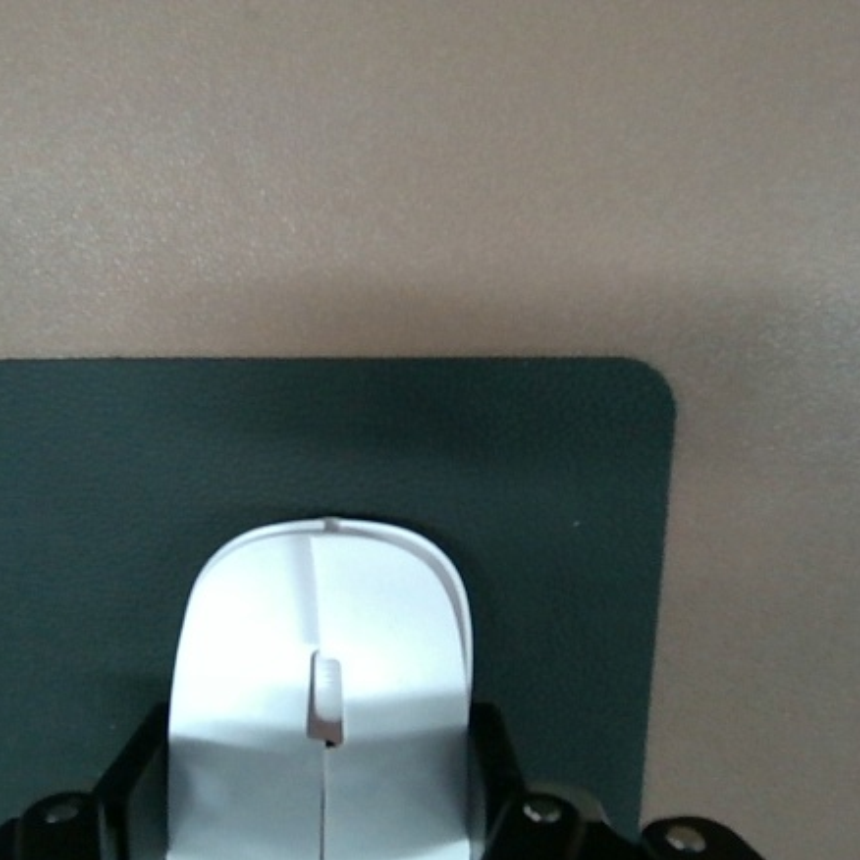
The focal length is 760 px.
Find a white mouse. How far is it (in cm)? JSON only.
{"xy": [319, 705], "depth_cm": 13.9}
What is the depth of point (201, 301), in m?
0.144
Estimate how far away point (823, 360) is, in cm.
14.5
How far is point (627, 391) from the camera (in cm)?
14.6
